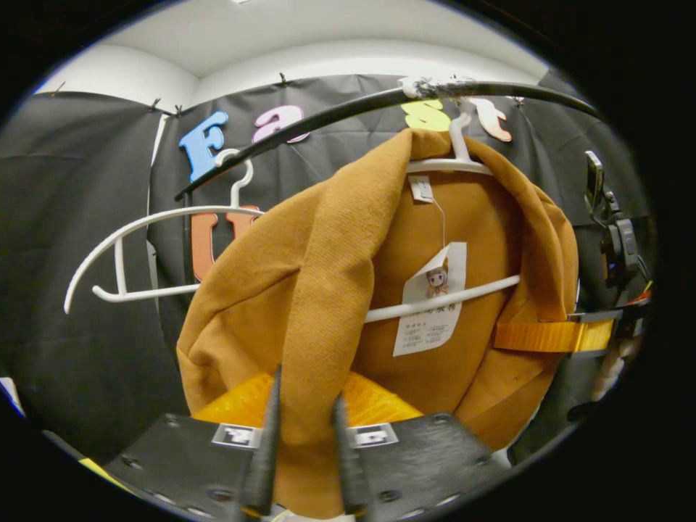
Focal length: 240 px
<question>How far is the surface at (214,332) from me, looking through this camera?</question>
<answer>~10.7 cm</answer>
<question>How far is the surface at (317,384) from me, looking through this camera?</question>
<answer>~8.4 cm</answer>
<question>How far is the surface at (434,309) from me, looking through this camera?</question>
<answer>~14.6 cm</answer>
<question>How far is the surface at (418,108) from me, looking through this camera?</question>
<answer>~62.3 cm</answer>
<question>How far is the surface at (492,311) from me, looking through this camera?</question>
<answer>~16.1 cm</answer>
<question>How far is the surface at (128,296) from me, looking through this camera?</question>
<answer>~12.1 cm</answer>
